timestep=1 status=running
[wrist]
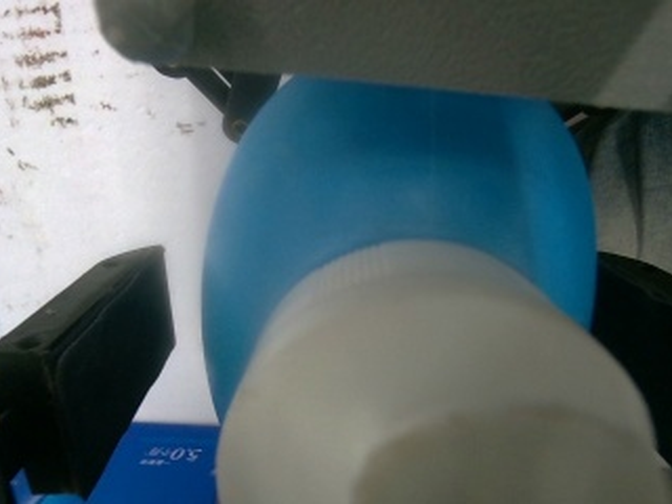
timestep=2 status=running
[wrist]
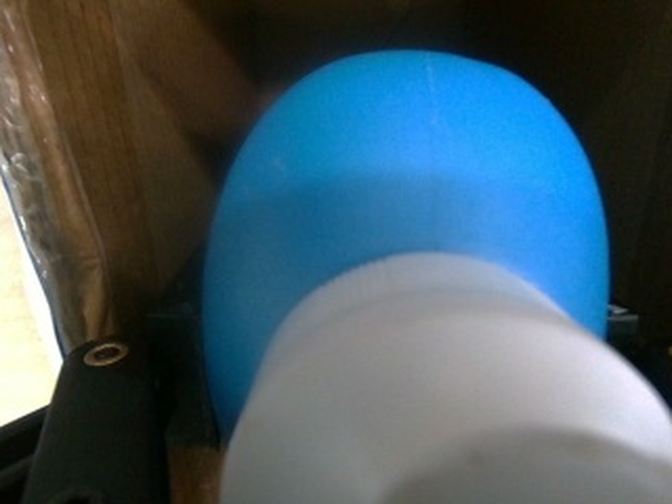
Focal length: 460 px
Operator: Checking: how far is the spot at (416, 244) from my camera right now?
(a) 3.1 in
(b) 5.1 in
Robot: a
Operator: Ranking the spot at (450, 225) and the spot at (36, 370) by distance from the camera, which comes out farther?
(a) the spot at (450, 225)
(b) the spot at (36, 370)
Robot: b
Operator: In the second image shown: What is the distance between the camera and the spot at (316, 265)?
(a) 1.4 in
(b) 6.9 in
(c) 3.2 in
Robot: c
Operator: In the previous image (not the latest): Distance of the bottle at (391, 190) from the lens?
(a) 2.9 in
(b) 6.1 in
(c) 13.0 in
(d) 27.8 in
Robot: a
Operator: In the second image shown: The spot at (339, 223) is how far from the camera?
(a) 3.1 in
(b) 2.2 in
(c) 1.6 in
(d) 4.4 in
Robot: a
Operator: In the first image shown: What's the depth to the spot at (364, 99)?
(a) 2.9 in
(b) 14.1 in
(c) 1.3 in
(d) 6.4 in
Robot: a
